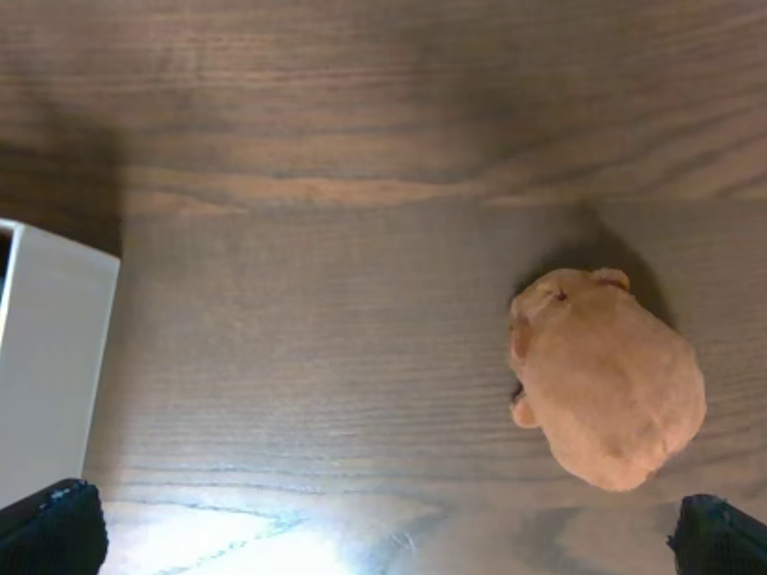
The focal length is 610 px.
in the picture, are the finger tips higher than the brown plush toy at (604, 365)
No.
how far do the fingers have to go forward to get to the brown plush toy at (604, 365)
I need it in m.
The brown plush toy at (604, 365) is 0.175 meters ahead.
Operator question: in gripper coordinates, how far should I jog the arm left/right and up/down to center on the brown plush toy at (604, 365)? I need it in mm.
To center the brown plush toy at (604, 365) on the tool axis, the gripper moves 101 millimeters right and 68 millimeters down.
